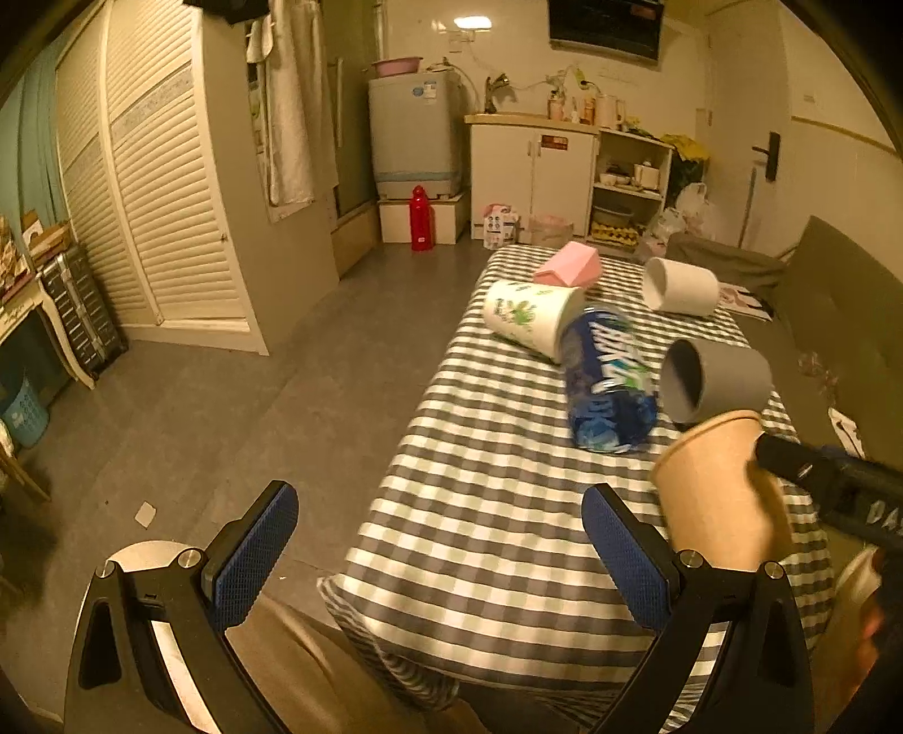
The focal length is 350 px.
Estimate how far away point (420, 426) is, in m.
0.26
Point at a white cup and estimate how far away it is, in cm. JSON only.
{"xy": [531, 314], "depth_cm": 28.3}
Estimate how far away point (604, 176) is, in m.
1.64
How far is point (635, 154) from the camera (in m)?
1.52
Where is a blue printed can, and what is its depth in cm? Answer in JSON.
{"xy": [613, 411], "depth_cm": 20.1}
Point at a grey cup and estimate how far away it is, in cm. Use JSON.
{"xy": [706, 378], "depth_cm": 20.0}
